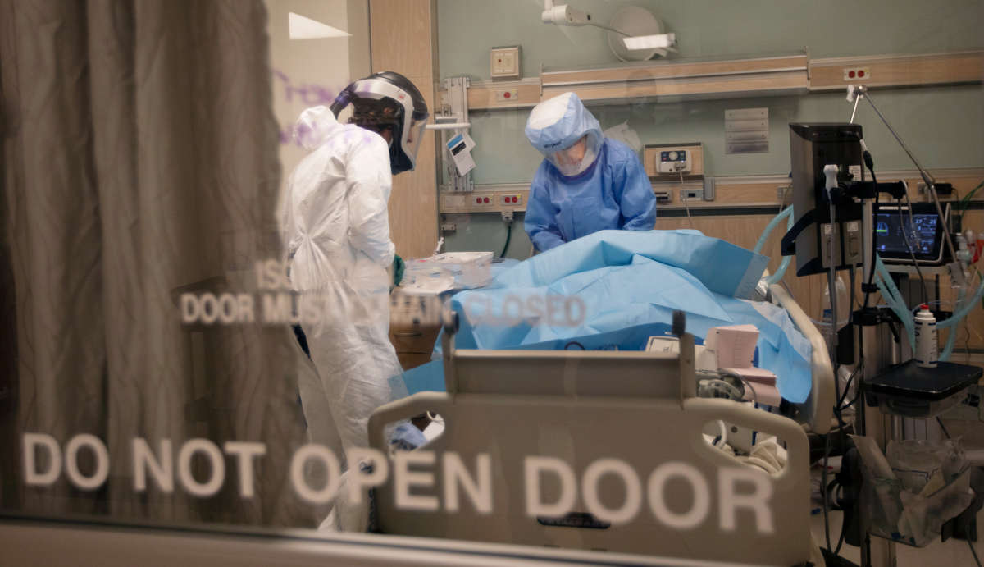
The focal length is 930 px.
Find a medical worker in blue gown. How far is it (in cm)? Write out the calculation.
Pixel: (581, 177)
Edges: (544, 100), (605, 228)
Size in pixels = √((605 - 544)² + (228 - 100)²) = 142 px
Real size ≈ 61.6 cm
Depth = focal length × real size / size in pixels = 930 × 61.6 / 142 = 403.4 cm
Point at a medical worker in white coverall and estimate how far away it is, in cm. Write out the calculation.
Pixel: (349, 249)
Edges: (338, 453), (361, 80)
Size in pixels = √((361 - 338)² + (453 - 80)²) = 374 px
Real size ≈ 126.2 cm
Depth = focal length × real size / size in pixels = 930 × 126.2 / 374 = 313.8 cm
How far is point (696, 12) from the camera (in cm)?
449.2
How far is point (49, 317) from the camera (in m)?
1.972
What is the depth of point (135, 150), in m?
1.930
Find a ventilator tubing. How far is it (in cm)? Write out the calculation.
Pixel: (895, 299)
Edges: (875, 254), (914, 345)
Size in pixels = √((914 - 875)² + (345 - 254)²) = 99 px
Real size ≈ 30.6 cm
Depth = focal length × real size / size in pixels = 930 × 30.6 / 99 = 287.5 cm
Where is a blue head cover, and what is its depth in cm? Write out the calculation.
Pixel: (562, 127)
Edges: (526, 119), (603, 137)
Size in pixels = √((603 - 526)² + (137 - 119)²) = 79 px
Real size ≈ 33.1 cm
Depth = focal length × real size / size in pixels = 930 × 33.1 / 79 = 389.7 cm
